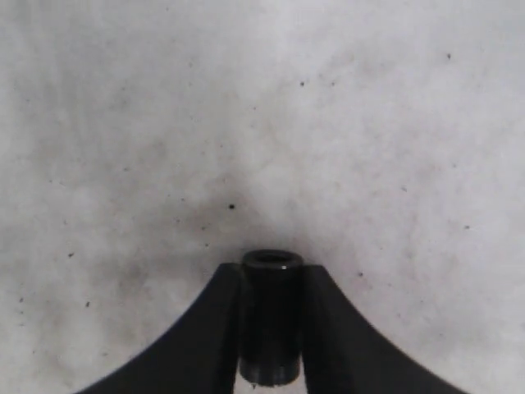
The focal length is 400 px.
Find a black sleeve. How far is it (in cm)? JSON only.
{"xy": [271, 320], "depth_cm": 10.6}
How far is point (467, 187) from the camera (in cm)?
12.9
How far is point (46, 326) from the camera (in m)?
0.13
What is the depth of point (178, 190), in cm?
12.7
